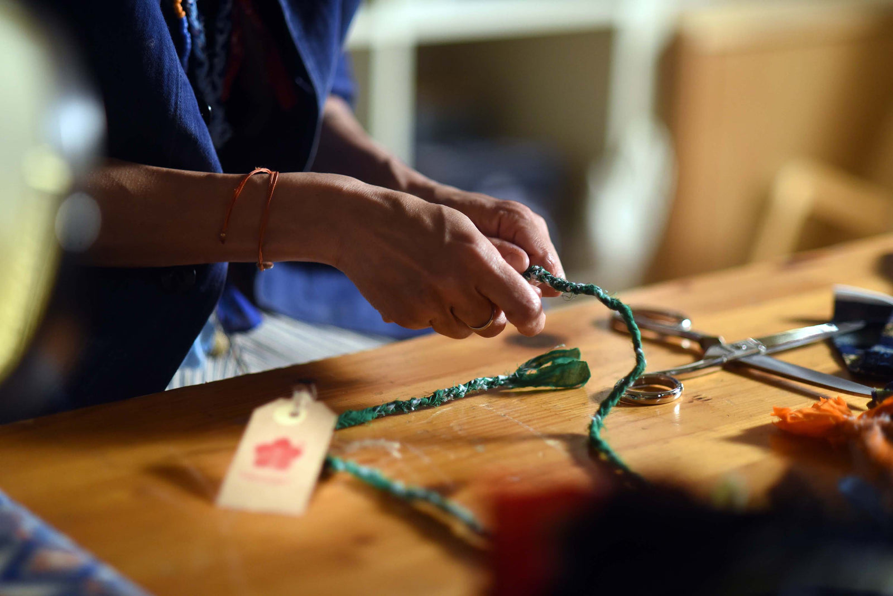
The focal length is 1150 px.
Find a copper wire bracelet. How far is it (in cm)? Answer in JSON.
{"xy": [266, 212], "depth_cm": 69.8}
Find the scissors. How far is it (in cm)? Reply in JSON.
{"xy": [729, 354], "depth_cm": 74.5}
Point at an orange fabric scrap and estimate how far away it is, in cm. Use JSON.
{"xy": [816, 418], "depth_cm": 65.0}
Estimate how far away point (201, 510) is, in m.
0.583
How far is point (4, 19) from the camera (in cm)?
74.7
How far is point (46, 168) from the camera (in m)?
0.753
